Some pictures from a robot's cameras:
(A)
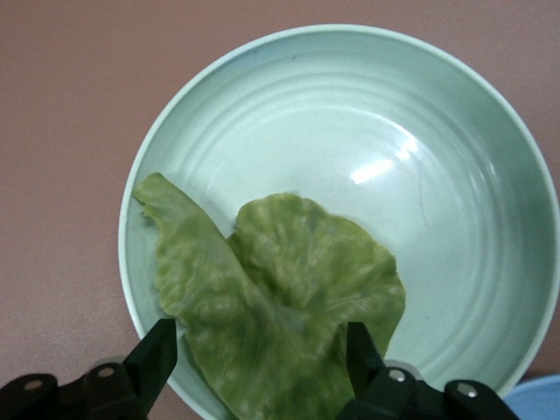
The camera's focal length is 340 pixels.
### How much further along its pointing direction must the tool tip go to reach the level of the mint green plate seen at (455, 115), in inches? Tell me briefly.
Roughly 1.1 inches ahead of the tips.

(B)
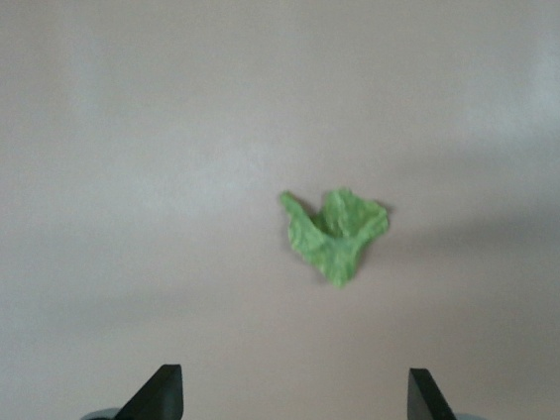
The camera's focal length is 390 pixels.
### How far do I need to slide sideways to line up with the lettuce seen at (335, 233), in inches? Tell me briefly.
Maybe 1.1 inches to the right.

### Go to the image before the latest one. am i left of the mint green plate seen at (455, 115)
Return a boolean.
True

